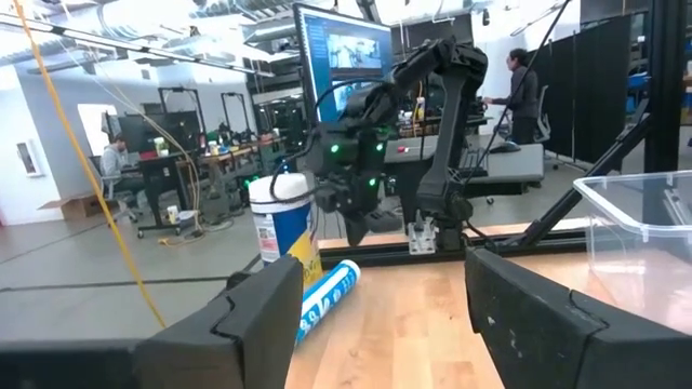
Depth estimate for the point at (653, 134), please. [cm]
about 58.0cm

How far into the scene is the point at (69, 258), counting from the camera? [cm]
about 379.7cm

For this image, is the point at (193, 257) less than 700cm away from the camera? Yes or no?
yes

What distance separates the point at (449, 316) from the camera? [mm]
about 512mm

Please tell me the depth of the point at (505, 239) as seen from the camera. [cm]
about 70.2cm

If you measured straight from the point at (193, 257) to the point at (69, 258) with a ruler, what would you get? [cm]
about 163.0cm

